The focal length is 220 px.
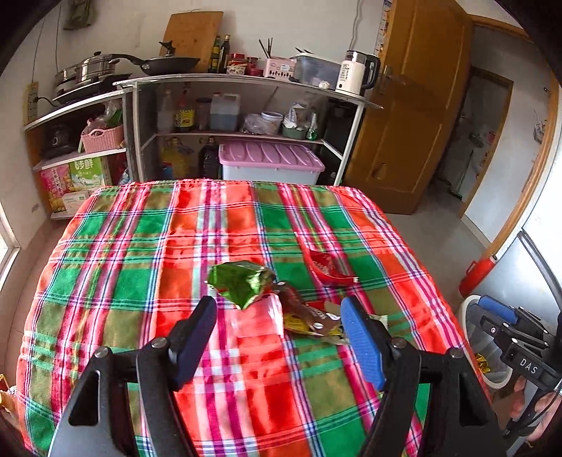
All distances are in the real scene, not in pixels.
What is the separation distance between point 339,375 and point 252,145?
115.0 centimetres

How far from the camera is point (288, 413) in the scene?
0.14 meters

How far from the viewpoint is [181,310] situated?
191 millimetres

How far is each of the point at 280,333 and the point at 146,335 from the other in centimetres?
12.4

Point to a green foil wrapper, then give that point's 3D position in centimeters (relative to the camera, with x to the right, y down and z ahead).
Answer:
(242,281), at (-3.0, 3.3, 17.9)

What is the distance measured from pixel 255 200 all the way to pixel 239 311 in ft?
0.62

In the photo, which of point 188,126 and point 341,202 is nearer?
point 341,202

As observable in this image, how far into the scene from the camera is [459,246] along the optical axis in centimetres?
144.1

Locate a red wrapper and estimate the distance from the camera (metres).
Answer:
(328, 269), 0.248 metres

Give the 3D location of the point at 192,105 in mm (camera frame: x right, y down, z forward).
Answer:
(-449, -716, 912)

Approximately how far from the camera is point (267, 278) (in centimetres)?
18.2

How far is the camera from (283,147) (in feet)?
3.78

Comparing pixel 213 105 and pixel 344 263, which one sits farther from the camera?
pixel 213 105

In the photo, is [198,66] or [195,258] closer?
[195,258]

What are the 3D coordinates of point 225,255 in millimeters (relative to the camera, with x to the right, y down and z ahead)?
(-62, 15, 253)

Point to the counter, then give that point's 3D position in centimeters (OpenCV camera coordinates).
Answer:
(140, 246), at (-17.6, 0.5, 23.8)

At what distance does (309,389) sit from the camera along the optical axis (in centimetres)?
15.7

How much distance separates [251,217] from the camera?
0.31 metres

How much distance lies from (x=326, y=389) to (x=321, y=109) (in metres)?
1.41

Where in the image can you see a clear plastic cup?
[258, 316]

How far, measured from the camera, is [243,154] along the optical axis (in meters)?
0.99
